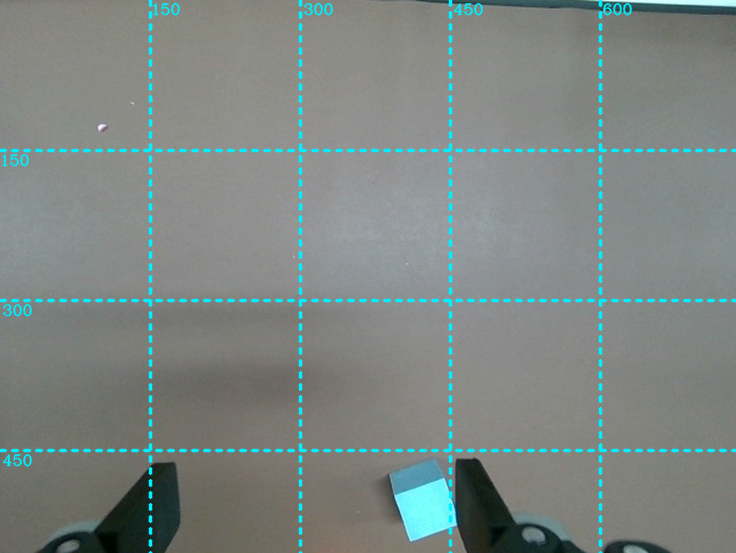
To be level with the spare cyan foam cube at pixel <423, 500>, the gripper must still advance thirty-four centimetres.
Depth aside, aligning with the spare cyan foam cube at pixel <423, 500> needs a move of ten centimetres to the right and twenty-one centimetres down.
